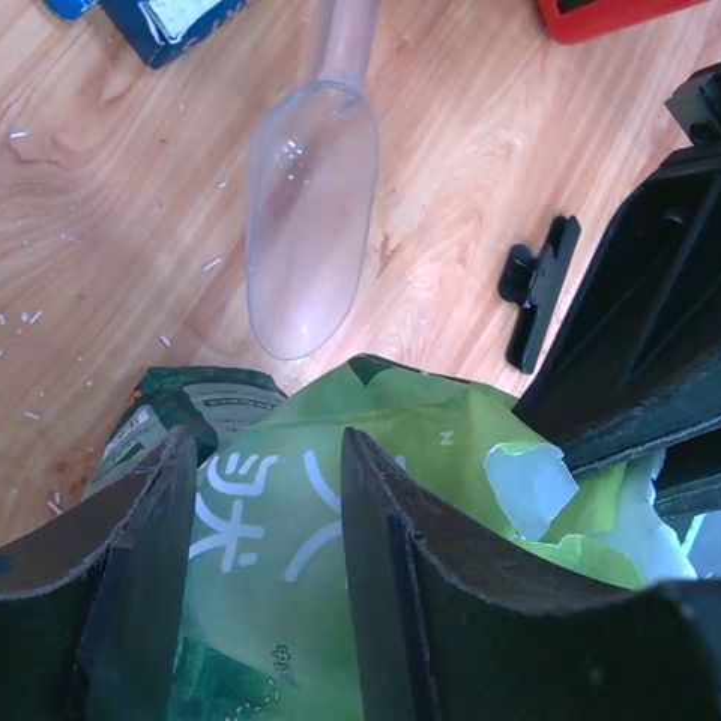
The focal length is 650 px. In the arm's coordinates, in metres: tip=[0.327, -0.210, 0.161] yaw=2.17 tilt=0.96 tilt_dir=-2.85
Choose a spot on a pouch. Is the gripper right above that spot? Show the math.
Pouch: pixel (284, 555)
Going straight down, the gripper lands at: (251, 439)
Error right in the image ~ 0.002 m
Error up in the image ~ -0.025 m
Image right, in the arm's axes = (cos(yaw), sin(yaw)) = (cos(2.17), sin(2.17)) = (-0.564, 0.826)
Image up, in the arm's axes = (-sin(yaw), cos(yaw)) = (-0.826, -0.564)
Move = error right * image right + error up * image up = 0.002 * (-0.564, 0.826) + (-0.025) * (-0.826, -0.564) = (0.020, 0.016) m
Target = tip + move = (0.327, -0.210) + (0.020, 0.016) = (0.347, -0.194) m
Distance to move = sqrt(0.020**2 + 0.016**2) = 0.026 m
Lined up (within 0.02 m)? 0.026 >= 0.02, so no
